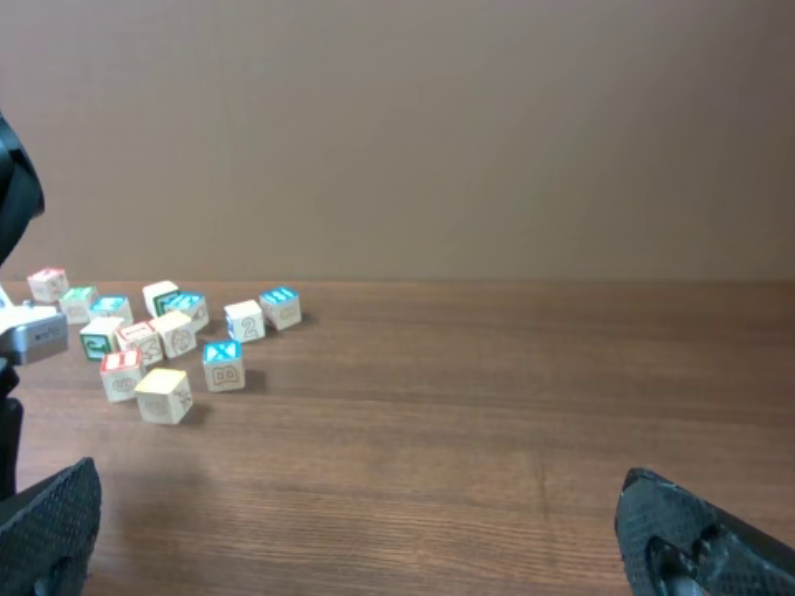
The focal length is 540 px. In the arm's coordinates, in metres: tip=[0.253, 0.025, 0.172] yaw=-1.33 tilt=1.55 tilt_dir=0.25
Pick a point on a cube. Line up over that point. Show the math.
Cube: pixel (163, 389)
Where the gripper would land: below the image
Gap right in the image ≈ -0.156 m
Gap up in the image ≈ 0.259 m
Image right, in the arm's axes = (cos(yaw), sin(yaw)) = (cos(-1.33), sin(-1.33)) = (0.238, -0.971)
Image up, in the arm's axes = (-sin(yaw), cos(yaw)) = (0.971, 0.238)
Move = gap right · image right + gap up · image up = -0.156 · (0.238, -0.971) + 0.259 · (0.971, 0.238) = (0.214, 0.213) m
Goal = tip + move = (0.253, 0.025) + (0.214, 0.213) = (0.467, 0.238) m
Distance to move = √(0.214² + 0.213²) = 0.302 m
Already lined up (within 0.02 m)? 0.302 ≥ 0.02, so no
